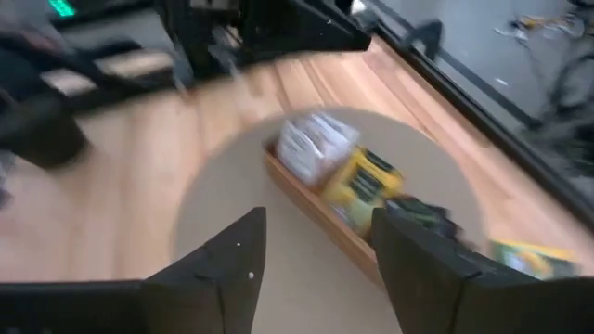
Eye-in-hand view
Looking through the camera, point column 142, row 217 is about 0.407 m away.
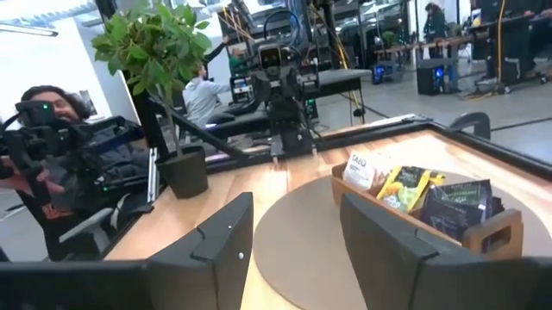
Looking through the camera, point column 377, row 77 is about 5.385 m away.
